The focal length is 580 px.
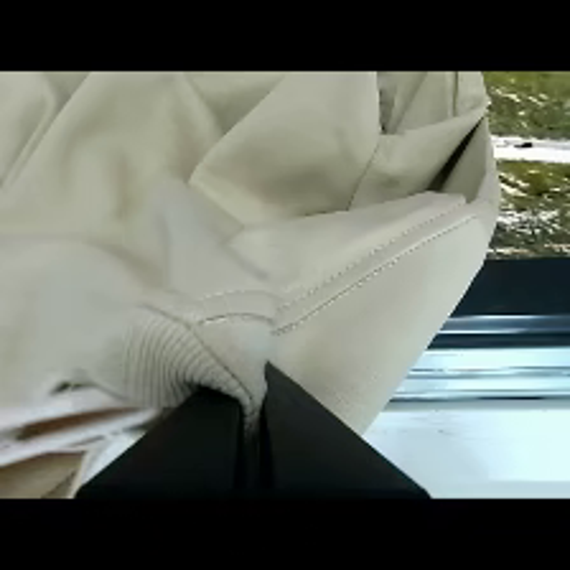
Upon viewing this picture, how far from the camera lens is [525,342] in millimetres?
420

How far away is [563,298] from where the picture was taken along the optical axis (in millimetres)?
408

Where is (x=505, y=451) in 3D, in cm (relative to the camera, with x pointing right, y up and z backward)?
(19.6, -10.3, -44.3)

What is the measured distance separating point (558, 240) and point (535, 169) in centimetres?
5.1

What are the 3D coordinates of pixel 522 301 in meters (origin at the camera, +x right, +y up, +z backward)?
(0.195, 0.010, -0.412)

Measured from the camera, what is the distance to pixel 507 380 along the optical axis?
42.8 cm

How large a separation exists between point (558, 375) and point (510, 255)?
0.10m

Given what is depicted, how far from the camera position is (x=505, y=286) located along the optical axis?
16.17 inches

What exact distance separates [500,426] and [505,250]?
135mm

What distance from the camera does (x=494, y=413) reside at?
1.430 ft

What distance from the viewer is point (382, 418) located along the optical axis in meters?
0.45

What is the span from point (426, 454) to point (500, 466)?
0.06 meters

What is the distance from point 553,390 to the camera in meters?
0.43

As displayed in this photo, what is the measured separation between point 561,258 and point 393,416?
0.531ft

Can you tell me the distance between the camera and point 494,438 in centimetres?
44.1

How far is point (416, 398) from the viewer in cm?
44.0

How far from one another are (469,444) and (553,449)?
0.198 ft

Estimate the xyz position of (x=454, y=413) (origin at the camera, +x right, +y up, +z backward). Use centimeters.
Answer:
(15.6, -7.4, -43.9)
